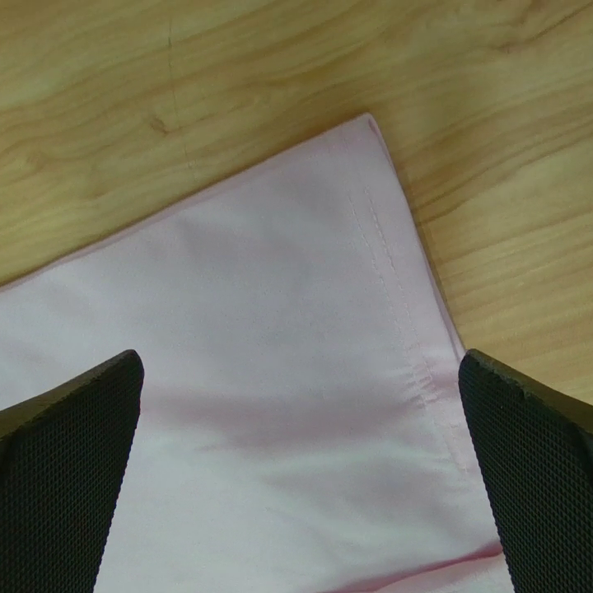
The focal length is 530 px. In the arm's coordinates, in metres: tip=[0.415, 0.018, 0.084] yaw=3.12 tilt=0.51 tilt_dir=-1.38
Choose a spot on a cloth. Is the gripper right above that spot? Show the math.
Cloth: pixel (302, 491)
Where the gripper would land: (325, 274)
Error right in the image ≈ -0.012 m
Error up in the image ≈ -0.114 m
Image right, in the arm's axes = (cos(yaw), sin(yaw)) = (cos(3.12), sin(3.12)) = (-1.000, 0.022)
Image up, in the arm's axes = (-sin(yaw), cos(yaw)) = (-0.022, -1.000)
Move = error right × image right + error up × image up = -0.012 × (-1.000, 0.022) + (-0.114) × (-0.022, -1.000) = (0.015, 0.114) m
Goal = tip + move = (0.415, 0.018) + (0.015, 0.114) = (0.430, 0.132) m
Distance to move = √(0.015² + 0.114²) = 0.115 m
Lined up (within 0.02 m)? 0.115 ≥ 0.02, so no
